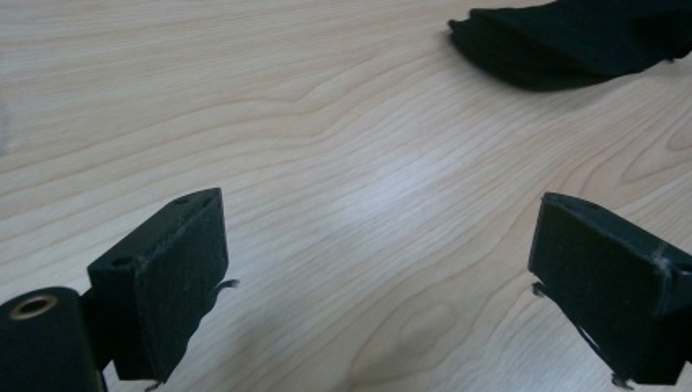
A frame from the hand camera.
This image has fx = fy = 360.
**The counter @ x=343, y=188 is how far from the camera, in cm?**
15.1

